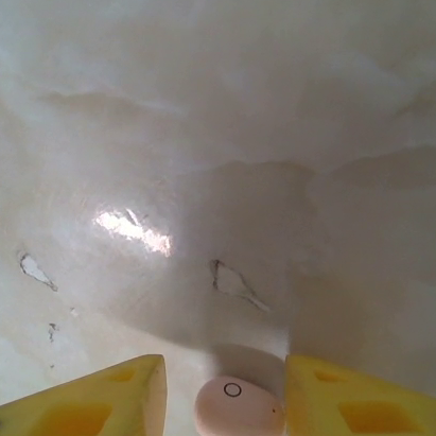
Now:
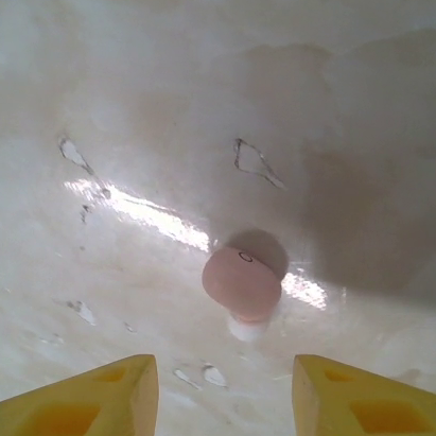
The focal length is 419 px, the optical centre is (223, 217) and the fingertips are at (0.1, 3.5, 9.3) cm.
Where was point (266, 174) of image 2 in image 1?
[249, 296]
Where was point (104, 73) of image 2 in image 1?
[61, 188]
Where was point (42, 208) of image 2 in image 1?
[6, 324]
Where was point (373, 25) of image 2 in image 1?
[362, 142]
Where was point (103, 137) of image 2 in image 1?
[66, 254]
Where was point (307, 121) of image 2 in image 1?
[291, 243]
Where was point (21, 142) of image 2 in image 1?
out of view
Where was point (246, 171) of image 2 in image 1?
[226, 293]
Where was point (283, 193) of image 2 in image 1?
[269, 316]
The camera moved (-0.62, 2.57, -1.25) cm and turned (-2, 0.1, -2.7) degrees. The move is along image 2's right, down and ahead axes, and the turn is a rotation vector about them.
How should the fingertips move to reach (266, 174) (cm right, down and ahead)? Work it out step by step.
Match in image 1: (249, 296)
Lens distortion: small
Without the rotation = (249, 296) rotated by (2, -0.1, 2.7) degrees = (245, 282)
Shift in y = 282 - 174 = 108 px
Pixels from centre = 282 - 217 = 65 px
Depth = (focal length * move down - pixels from centre * move ahead) / shift = (419 * 2.57 - 65 * (-1.25)) / 108 = (1076.83 - (-81.25)) / 108 = 1158.08 / 108 = 10.7 cm
Right of the camera = (x - centre x) * depth / focal length = (266 - 223) * 10.7 / 419 = 1.1 cm
Down from the camera = (y - centre y) * depth / focal length = (174 - 217) * 10.7 / 419 = -1.1 cm
Offset = (right, down, depth) - fingertips = (1.1, -1.1, 10.7) - (0.1, 3.5, 9.3) = (1.0, -4.6, 1.4) cm
If I closed now, would that point be between the fingertips? no
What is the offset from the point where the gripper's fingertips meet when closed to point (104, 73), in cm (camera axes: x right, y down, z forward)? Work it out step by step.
Match in image 1: (61, 188)
Lens distortion: small
Without the rotation = (61, 188) rotated by (2, -0.1, 2.7) degrees = (62, 166)
Shift in y = 166 - 73 = 93 px
Pixels from centre = 166 - 217 = -51 px
Depth = (focal length * move down - pixels from centre * move ahead) / shift = (419 * 2.57 - (-51) * (-1.25)) / 93 = (1076.83 - 63.75) / 93 = 1013.08 / 93 = 10.9 cm
Right of the camera = (x - centre x) * depth / focal length = (104 - 223) * 10.9 / 419 = -3.1 cm
Down from the camera = (y - centre y) * depth / focal length = (73 - 217) * 10.9 / 419 = -3.7 cm
Offset = (right, down, depth) - fingertips = (-3.1, -3.7, 10.9) - (0.1, 3.5, 9.3) = (-3.2, -7.2, 1.6) cm
If I closed now, would that point be between the fingertips? no
